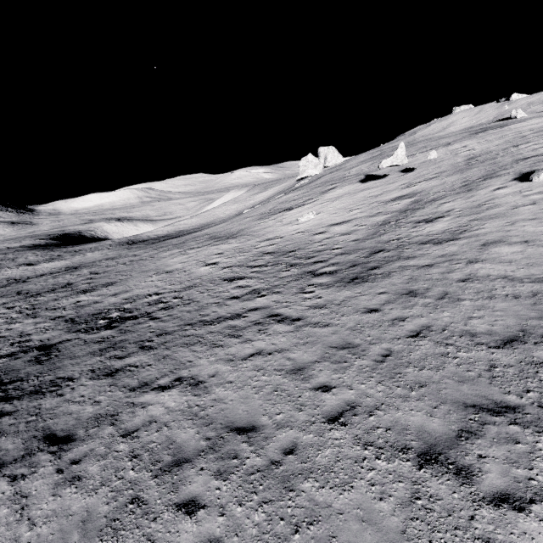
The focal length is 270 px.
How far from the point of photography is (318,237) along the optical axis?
21.8 metres

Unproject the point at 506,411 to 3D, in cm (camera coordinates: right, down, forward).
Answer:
(508, 304, 588)

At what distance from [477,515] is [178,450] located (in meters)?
6.29

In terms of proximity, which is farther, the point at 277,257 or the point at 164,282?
the point at 164,282

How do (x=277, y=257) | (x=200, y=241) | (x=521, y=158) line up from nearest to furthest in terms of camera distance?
(x=277, y=257) → (x=521, y=158) → (x=200, y=241)

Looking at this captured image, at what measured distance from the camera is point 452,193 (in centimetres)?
2055

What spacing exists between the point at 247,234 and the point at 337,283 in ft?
62.1

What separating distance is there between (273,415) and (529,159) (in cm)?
2708

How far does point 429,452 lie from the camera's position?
5492 millimetres

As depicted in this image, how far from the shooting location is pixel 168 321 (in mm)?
14711

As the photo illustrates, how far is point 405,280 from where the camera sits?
12.3 meters

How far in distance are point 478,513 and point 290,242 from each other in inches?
781

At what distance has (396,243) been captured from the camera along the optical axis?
53.3ft

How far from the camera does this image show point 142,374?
1051 cm

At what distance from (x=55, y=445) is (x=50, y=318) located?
15500 mm

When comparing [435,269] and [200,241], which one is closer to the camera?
[435,269]

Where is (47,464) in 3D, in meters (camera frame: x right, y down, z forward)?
(-6.15, 5.29, 7.44)

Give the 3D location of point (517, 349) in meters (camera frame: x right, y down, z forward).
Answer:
(6.62, 2.09, 7.32)

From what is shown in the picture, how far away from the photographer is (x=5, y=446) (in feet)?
27.6

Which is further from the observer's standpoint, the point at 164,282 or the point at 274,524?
the point at 164,282

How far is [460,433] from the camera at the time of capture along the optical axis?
5.69 metres

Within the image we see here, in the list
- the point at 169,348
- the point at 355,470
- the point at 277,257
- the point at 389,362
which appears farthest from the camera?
the point at 277,257

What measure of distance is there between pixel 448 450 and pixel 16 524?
947 cm
